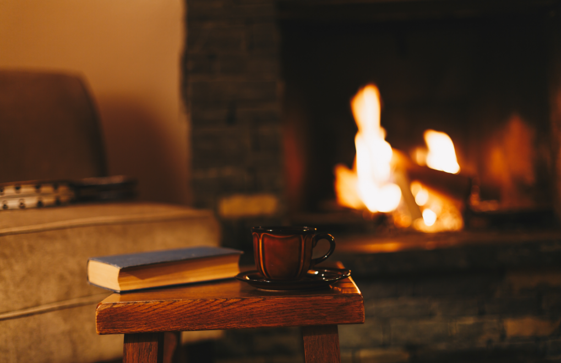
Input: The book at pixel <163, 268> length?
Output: That's around 20.7 centimetres.
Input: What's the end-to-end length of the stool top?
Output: Looks like 32.3 centimetres.
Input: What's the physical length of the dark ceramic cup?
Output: Probably 10.1 centimetres.
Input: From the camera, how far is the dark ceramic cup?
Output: The camera is 78.6 centimetres from the dark ceramic cup.
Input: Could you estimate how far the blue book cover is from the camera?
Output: It's 86.8 centimetres away.
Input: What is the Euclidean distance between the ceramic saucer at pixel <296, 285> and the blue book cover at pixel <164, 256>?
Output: Around 20.1 centimetres, point to point.
